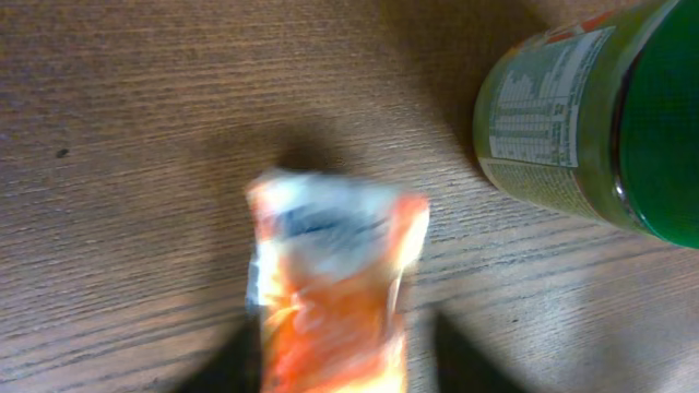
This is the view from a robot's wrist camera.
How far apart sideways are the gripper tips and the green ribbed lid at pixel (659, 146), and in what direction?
Right: 6.5 cm
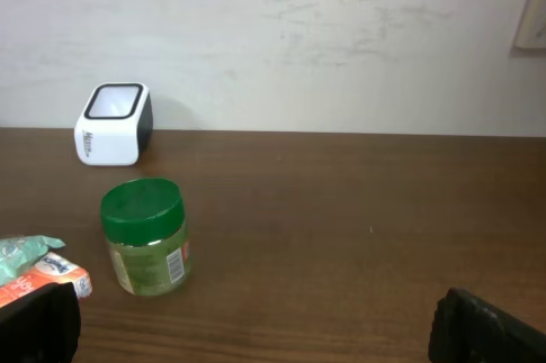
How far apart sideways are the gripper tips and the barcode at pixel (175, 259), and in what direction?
Left: 6.3 cm
